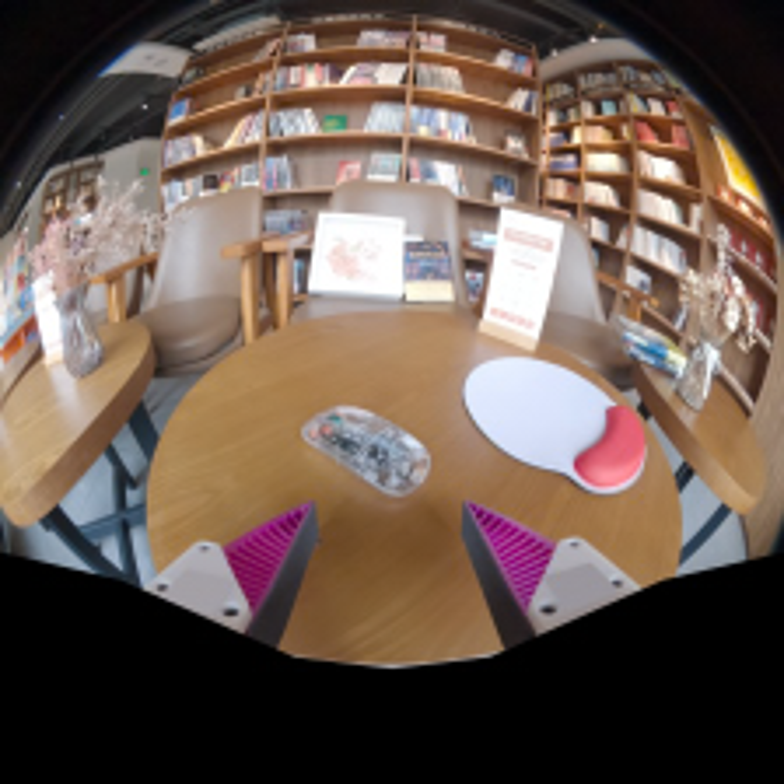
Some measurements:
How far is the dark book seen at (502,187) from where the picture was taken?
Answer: around 1.646 m
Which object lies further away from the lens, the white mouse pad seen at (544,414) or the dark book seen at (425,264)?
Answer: the dark book
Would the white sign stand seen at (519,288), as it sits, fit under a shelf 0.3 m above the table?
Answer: yes
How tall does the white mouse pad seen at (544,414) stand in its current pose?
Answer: around 0.023 m
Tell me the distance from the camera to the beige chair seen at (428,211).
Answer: around 0.957 m
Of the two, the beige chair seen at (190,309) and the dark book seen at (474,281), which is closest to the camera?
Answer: the beige chair
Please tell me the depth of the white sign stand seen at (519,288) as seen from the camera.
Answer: around 0.453 m
